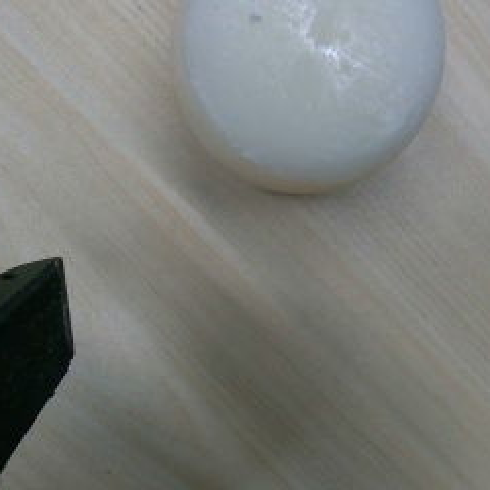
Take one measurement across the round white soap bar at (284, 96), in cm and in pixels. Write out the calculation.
Actual size ≈ 5.9 cm
Opposite edges: (178, 96), (433, 96)
Size in pixels = 433 − 178 = 255 px
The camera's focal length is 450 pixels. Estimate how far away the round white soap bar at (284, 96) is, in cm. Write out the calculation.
Distance = focal length × actual size / size in pixels = 450 × 5.9 / 255 = 10.4 cm
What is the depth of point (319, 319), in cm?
14.3
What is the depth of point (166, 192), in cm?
13.5
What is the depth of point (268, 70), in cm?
9.6
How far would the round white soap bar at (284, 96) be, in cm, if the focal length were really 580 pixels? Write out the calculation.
Distance = focal length × actual size / size in pixels = 580 × 5.9 / 255 = 13.4 cm
